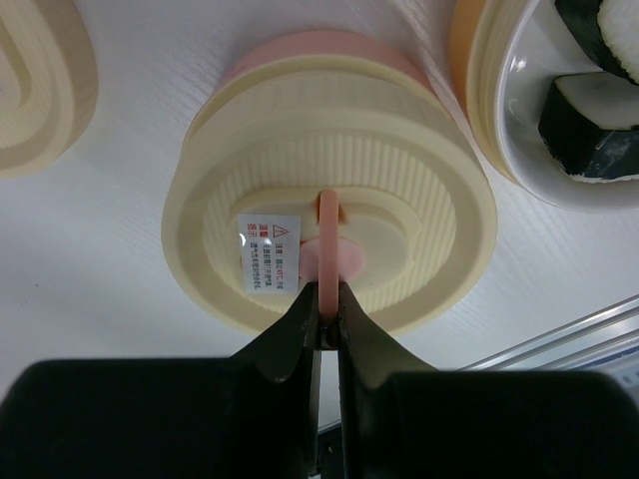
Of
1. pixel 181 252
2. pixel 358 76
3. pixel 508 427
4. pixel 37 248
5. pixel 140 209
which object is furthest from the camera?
pixel 37 248

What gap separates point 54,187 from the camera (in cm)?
20.5

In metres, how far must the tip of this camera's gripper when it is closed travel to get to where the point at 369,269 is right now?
0.018

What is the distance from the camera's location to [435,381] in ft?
0.106

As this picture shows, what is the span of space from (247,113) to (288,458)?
87mm

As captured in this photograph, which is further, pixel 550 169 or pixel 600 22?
pixel 550 169

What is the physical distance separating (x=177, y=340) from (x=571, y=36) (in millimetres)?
306

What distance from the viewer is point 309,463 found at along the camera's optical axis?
8.1 cm

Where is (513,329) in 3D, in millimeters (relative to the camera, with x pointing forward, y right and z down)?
(298, 145, 69)

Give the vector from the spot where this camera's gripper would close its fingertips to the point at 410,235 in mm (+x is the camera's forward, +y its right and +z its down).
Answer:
(-13, 29, -21)

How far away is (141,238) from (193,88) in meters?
0.103

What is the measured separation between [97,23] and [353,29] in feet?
0.332

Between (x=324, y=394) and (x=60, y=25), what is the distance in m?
0.335

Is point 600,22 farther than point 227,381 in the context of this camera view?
Yes

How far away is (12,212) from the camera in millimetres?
217

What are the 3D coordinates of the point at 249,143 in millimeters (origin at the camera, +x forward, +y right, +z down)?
(111, -22, -28)

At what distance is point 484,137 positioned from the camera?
0.135 metres

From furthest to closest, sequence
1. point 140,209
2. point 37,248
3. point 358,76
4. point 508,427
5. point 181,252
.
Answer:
1. point 37,248
2. point 140,209
3. point 181,252
4. point 358,76
5. point 508,427

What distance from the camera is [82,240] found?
232 millimetres

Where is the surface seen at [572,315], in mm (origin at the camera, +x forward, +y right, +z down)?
(286, 183, 56)

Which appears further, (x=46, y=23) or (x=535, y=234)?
(x=535, y=234)

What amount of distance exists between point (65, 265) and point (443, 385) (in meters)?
0.278

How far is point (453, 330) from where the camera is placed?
0.298 meters

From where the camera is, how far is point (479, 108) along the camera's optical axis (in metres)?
0.129

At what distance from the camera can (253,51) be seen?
155 millimetres

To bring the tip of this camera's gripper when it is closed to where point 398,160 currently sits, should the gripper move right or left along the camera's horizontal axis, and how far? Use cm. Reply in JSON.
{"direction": "right", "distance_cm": 2.1}

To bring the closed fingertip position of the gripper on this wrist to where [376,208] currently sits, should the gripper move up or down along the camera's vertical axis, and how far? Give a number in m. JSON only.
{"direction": "up", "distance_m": 0.030}
